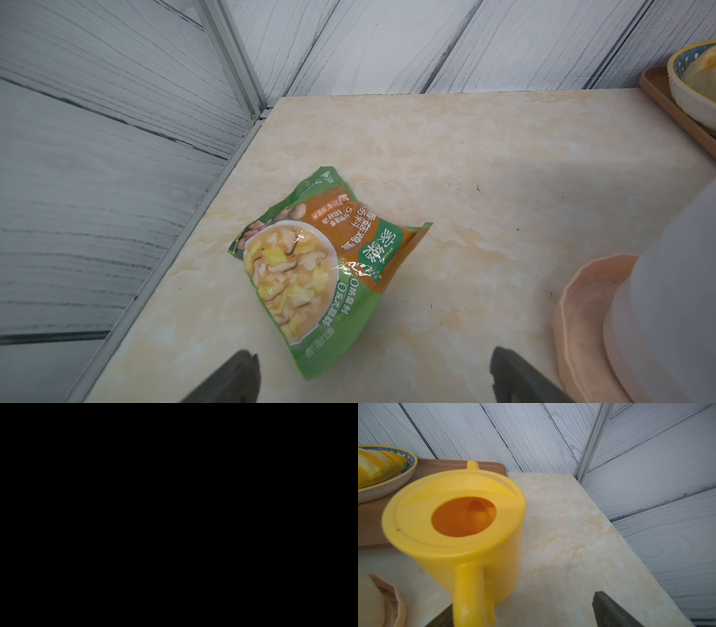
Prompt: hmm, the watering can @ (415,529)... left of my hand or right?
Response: Left.

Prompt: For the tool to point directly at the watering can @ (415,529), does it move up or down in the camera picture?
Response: Up.

